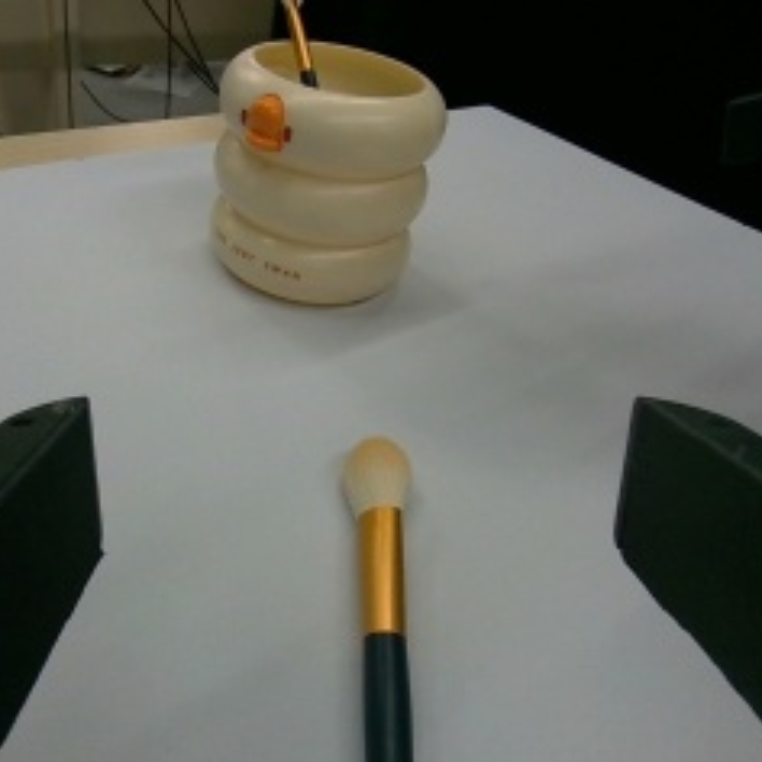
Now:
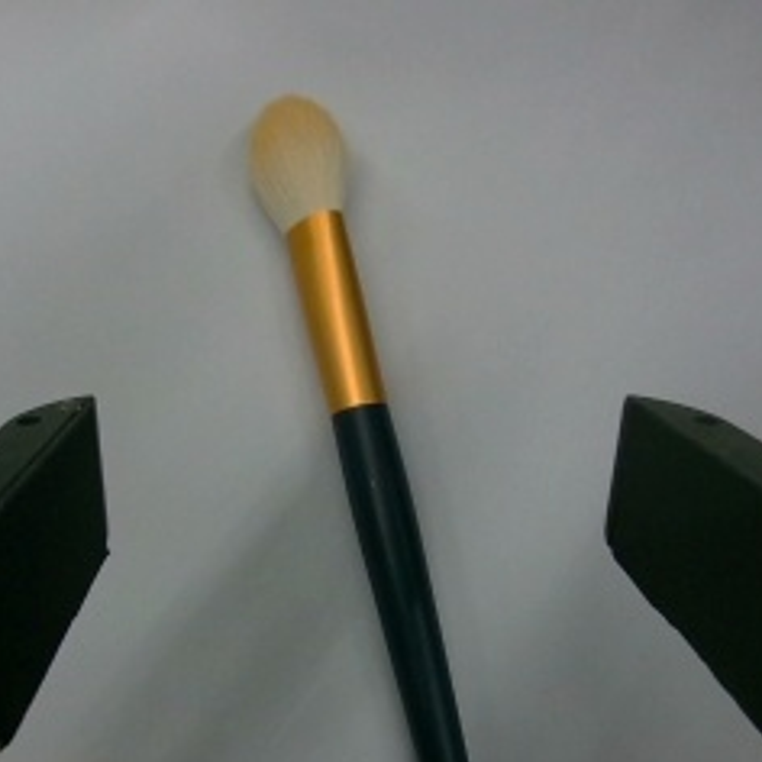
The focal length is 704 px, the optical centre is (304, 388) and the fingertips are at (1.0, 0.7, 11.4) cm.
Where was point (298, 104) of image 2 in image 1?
[386, 443]
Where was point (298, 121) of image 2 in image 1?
[385, 450]
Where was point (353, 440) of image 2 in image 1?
[376, 655]
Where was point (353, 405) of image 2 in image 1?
[383, 630]
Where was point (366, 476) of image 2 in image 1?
[380, 679]
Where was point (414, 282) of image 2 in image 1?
[440, 577]
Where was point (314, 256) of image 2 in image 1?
[376, 533]
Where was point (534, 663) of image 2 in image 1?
out of view
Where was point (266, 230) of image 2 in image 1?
[344, 511]
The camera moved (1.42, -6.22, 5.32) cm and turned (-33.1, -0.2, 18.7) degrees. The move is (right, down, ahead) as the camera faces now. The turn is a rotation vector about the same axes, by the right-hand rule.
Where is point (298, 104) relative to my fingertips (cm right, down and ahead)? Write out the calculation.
Match in image 1: (386, 443)
Lens distortion: small
Without the rotation = (386, 443) rotated by (33.1, 0.2, -18.7) degrees = (342, -25)
Parallax in y = -25 − 104 = -129 px
Pixels from centre = -25 − 388 = -413 px
Depth = (focal length × move down − pixels from centre × move ahead) / parallax = (704 × (-6.22) − (-413) × 5.32) / (-129) = (-4378.88 − (-2197.16)) / (-129) = -2181.72 / (-129) = 16.9 cm
Right of the camera = (x − centre x) × depth / focal length = (298 − 304) × 16.9 / 704 = -0.1 cm
Down from the camera = (y − centre y) × depth / focal length = (104 − 388) × 16.9 / 704 = -6.8 cm
Offset = (right, down, depth) − fingertips = (-0.1, -6.8, 16.9) − (1.0, 0.7, 11.4) = (-1.1, -7.5, 5.5) cm
Between the fingers? no
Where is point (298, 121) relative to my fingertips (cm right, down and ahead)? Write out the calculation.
Match in image 1: (385, 450)
Lens distortion: small
Without the rotation = (385, 450) rotated by (33.1, 0.2, -18.7) degrees = (343, -16)
Parallax in y = -16 − 121 = -137 px
Pixels from centre = -16 − 388 = -404 px
Depth = (focal length × move down − pixels from centre × move ahead) / parallax = (704 × (-6.22) − (-404) × 5.32) / (-137) = (-4378.88 − (-2149.28)) / (-137) = -2229.6 / (-137) = 16.3 cm
Right of the camera = (x − centre x) × depth / focal length = (298 − 304) × 16.3 / 704 = -0.1 cm
Down from the camera = (y − centre y) × depth / focal length = (121 − 388) × 16.3 / 704 = -6.2 cm
Offset = (right, down, depth) − fingertips = (-0.1, -6.2, 16.3) − (1.0, 0.7, 11.4) = (-1.1, -6.9, 4.9) cm
Between the fingers? no
